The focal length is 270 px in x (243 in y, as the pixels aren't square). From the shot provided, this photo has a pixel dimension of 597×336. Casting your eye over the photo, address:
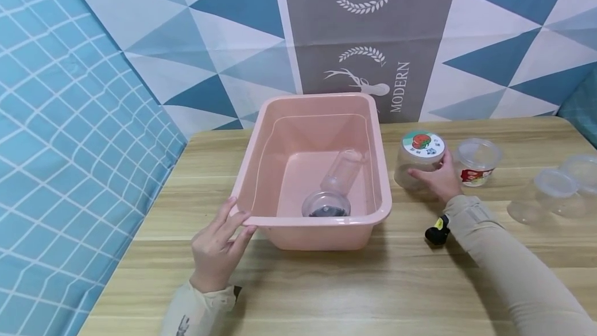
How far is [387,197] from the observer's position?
357 millimetres

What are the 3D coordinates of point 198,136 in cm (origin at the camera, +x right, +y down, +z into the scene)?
(-27.7, -10.0, 77.4)

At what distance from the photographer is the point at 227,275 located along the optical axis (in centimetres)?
37.1

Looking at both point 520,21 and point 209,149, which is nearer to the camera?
point 520,21

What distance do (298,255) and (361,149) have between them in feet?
0.922

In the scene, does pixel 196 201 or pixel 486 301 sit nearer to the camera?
pixel 486 301

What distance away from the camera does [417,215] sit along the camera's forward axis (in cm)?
51.2

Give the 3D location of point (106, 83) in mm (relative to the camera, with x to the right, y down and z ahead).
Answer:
(-393, -194, 583)

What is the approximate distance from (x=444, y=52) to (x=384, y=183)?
14.83 inches

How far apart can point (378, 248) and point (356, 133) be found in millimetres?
266

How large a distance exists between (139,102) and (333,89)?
1.490 ft

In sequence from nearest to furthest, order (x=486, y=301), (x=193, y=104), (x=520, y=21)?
(x=486, y=301) → (x=520, y=21) → (x=193, y=104)

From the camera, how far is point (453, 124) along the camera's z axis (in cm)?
64.7

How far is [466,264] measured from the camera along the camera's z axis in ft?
1.419

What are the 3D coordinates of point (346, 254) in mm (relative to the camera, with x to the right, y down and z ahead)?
(88, 172, 482)

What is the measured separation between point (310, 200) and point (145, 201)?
1.312 feet

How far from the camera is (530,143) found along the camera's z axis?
0.568 meters

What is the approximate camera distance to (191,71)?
2.055 ft

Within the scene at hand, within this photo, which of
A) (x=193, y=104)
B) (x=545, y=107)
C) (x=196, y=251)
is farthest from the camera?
(x=193, y=104)

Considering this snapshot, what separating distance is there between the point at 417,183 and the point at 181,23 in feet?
1.975

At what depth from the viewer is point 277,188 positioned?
577 millimetres

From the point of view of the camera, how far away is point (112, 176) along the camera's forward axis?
1.872 feet

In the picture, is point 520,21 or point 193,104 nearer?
point 520,21
